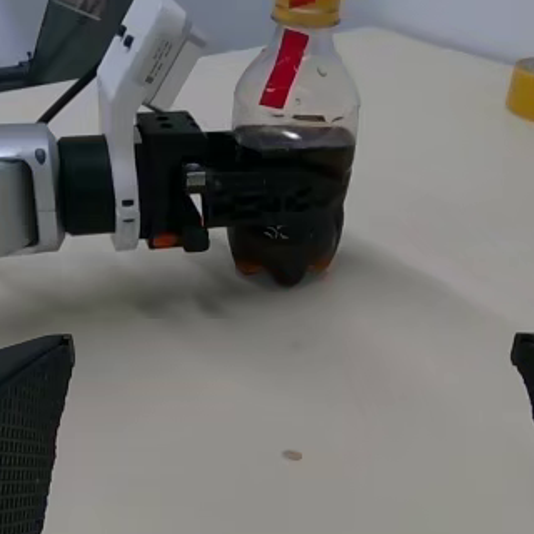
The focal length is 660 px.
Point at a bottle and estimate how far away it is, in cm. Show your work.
Pixel: (296, 95)
Edges: (232, 118), (356, 132)
Apparent size = sqrt((356 - 232)^2 + (132 - 118)^2) = 125 px
Actual size: about 6.4 cm
Distance = focal length * actual size / apparent size = 660 * 6.4 / 125 = 33.8 cm
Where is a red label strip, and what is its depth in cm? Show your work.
Pixel: (292, 45)
Edges: (271, 107), (298, 31)
Apparent size = sqrt((298 - 271)^2 + (107 - 31)^2) = 81 px
Actual size: about 3.9 cm
Distance = focal length * actual size / apparent size = 660 * 3.9 / 81 = 31.8 cm
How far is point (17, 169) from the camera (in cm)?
29.1
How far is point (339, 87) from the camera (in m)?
0.331
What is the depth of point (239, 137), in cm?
32.8
